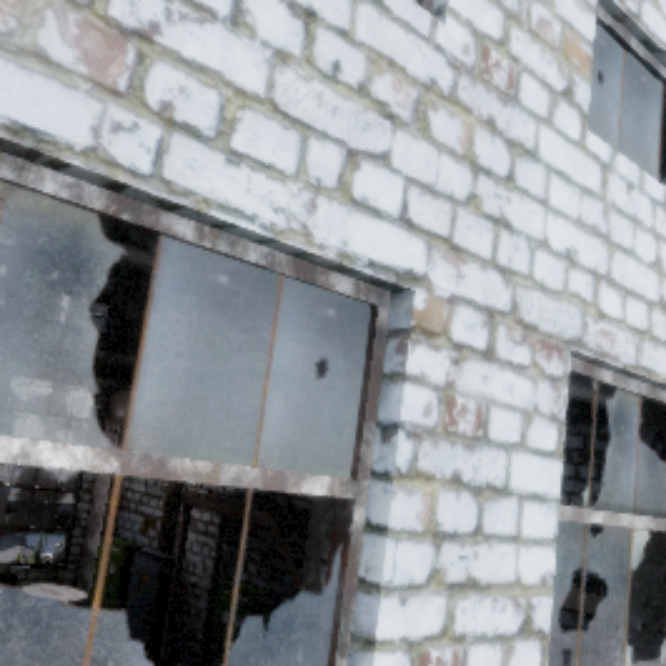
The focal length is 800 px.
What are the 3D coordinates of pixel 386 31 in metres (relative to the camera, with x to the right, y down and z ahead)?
(0.25, -1.52, 3.98)

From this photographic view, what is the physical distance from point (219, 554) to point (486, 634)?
50.4 ft

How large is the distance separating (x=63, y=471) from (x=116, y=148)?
43.4 m

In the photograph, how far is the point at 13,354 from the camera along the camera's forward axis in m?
20.1

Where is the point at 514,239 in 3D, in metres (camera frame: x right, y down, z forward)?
(1.03, -0.56, 4.81)

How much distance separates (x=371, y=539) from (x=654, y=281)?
3359 millimetres

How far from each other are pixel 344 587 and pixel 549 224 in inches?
101

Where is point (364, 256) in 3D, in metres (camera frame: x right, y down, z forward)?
(0.13, -0.37, 3.84)

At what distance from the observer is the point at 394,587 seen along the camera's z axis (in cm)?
399

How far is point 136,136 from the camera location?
9.55ft

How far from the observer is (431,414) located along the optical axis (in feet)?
13.8

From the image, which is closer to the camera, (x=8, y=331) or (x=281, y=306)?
(x=281, y=306)

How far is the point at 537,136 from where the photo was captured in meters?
5.01

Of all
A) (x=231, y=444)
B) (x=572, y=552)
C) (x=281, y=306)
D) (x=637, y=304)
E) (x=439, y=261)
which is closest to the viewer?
(x=439, y=261)

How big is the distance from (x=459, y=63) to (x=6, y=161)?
8.78ft

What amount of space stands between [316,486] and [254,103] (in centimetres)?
177

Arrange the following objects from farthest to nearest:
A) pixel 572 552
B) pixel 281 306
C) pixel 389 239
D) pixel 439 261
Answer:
pixel 572 552 → pixel 281 306 → pixel 439 261 → pixel 389 239

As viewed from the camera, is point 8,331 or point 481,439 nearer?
point 481,439

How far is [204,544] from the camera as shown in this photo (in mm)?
19800

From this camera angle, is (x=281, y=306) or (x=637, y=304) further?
(x=637, y=304)

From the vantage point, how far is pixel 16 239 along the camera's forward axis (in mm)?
20593

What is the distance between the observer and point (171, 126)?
303 centimetres

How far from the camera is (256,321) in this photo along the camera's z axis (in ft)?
65.9
